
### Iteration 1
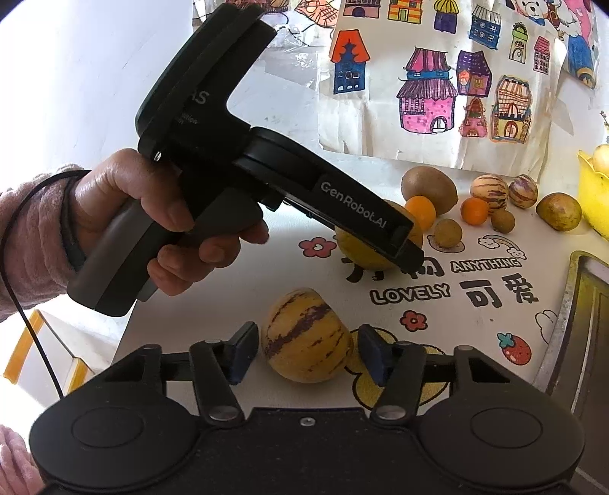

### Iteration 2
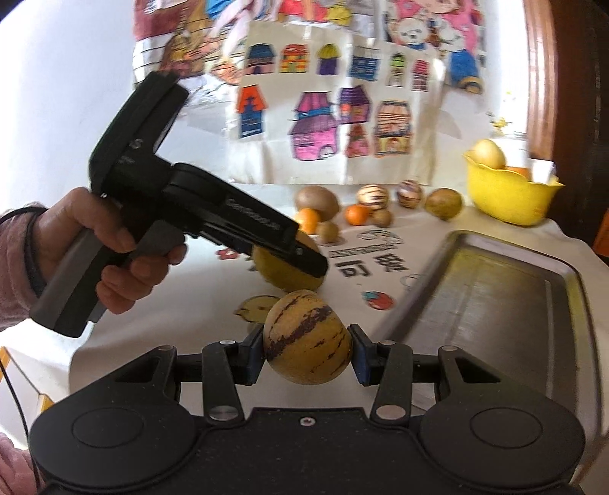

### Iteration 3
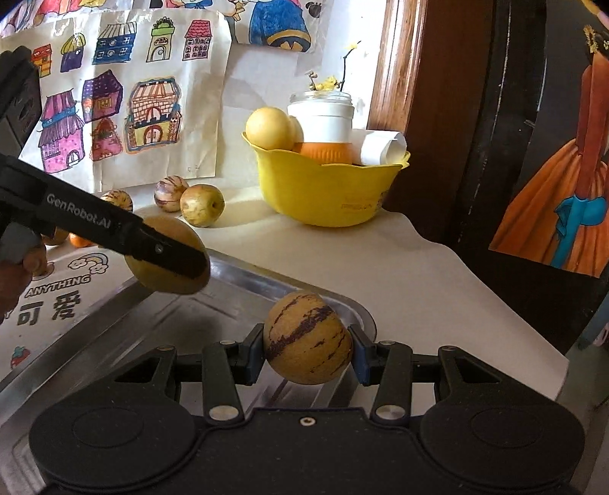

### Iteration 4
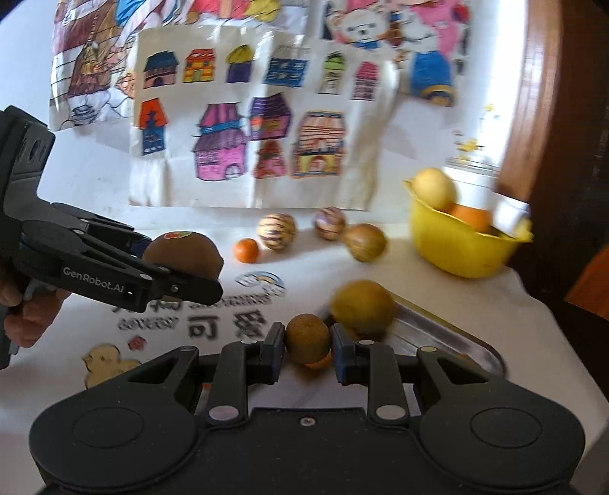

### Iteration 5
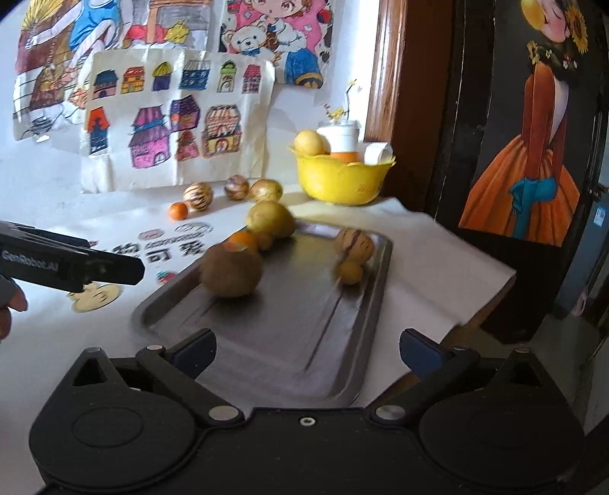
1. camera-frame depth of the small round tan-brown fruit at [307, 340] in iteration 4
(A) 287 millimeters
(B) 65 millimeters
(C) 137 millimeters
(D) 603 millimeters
C
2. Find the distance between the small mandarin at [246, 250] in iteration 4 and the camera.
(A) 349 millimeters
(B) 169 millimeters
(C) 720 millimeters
A
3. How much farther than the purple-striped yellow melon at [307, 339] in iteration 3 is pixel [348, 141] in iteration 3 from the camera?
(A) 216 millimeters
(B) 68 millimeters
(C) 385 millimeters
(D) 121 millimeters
A
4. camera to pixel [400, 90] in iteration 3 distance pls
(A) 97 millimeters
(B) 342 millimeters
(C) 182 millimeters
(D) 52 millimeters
B
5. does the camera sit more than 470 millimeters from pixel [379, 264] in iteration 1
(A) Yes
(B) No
B
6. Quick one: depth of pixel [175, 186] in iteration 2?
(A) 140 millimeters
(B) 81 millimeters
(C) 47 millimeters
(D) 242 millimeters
A
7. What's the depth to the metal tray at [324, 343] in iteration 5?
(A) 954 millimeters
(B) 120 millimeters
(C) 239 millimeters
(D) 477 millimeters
C
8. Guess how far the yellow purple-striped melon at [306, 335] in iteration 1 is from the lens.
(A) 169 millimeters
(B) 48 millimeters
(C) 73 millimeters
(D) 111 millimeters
D
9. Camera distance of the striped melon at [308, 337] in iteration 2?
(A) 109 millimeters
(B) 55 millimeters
A
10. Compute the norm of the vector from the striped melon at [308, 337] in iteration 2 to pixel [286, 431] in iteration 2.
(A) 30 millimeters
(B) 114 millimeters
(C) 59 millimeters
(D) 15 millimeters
C
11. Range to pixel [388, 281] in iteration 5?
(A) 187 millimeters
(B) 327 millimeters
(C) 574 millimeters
B
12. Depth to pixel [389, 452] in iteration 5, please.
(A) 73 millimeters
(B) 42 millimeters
B
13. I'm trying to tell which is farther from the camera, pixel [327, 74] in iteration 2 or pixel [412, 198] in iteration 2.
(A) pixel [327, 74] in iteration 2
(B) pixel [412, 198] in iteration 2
B
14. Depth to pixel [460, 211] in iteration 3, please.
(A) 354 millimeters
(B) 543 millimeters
B
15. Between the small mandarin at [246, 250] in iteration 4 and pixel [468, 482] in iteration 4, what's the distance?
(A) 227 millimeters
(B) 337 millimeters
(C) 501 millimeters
B
